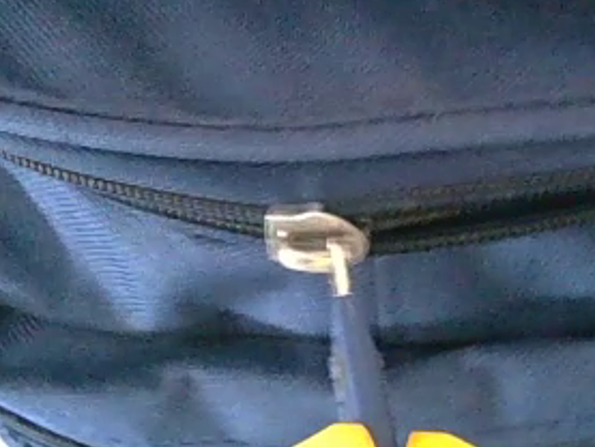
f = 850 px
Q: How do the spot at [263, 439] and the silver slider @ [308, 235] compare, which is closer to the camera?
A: silver slider @ [308, 235]
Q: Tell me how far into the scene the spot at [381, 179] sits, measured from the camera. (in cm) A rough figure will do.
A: 12
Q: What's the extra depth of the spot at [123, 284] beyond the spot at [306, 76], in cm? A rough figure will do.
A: 2
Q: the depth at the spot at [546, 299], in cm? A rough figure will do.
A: 14
